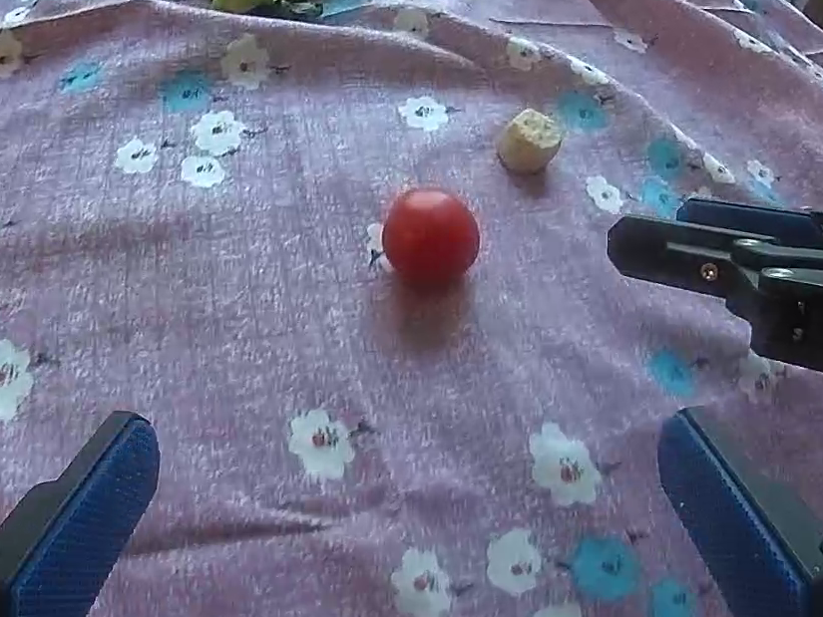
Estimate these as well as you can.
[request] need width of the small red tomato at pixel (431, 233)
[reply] 3.2 cm
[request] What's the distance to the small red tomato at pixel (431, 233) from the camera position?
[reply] 20.0 cm
